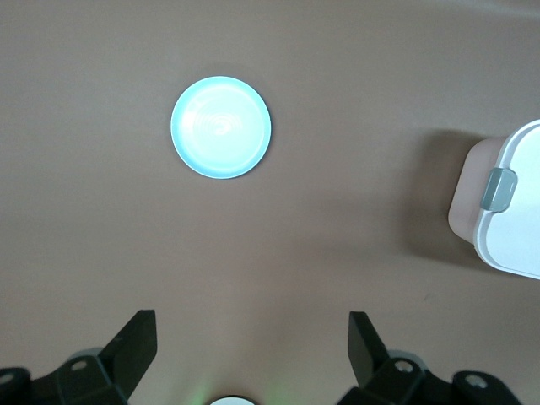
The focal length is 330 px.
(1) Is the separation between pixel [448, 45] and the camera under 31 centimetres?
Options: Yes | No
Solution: No
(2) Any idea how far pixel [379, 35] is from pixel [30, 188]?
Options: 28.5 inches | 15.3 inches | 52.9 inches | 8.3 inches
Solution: 28.5 inches
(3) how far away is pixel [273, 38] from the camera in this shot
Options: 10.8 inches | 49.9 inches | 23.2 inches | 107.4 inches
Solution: 23.2 inches
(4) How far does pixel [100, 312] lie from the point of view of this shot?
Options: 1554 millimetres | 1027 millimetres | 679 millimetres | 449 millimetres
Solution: 679 millimetres
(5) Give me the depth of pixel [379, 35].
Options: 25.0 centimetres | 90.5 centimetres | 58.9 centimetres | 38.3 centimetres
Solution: 58.9 centimetres
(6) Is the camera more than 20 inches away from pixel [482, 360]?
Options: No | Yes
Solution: Yes
